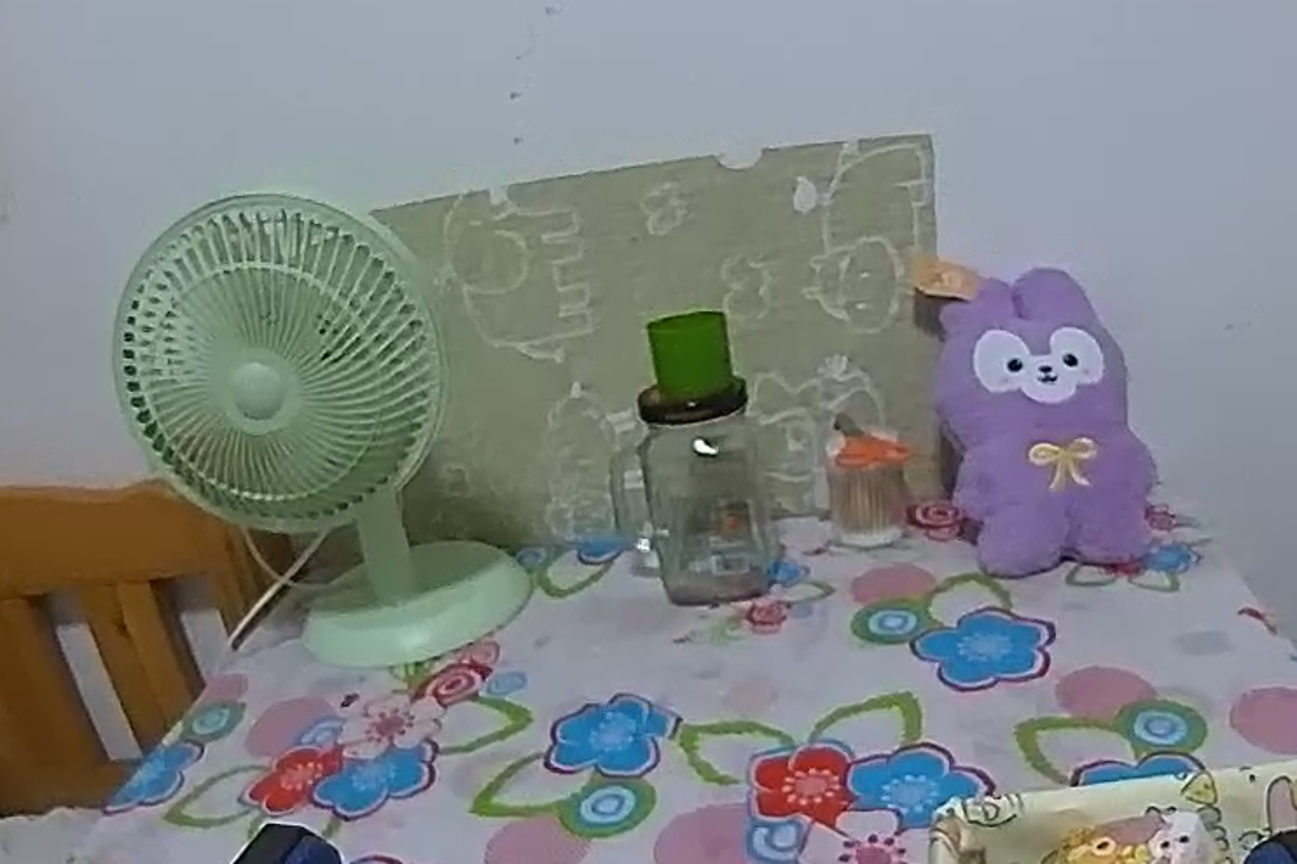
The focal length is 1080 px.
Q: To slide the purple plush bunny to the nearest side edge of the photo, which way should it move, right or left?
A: right
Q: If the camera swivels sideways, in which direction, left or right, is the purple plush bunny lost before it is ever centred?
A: left
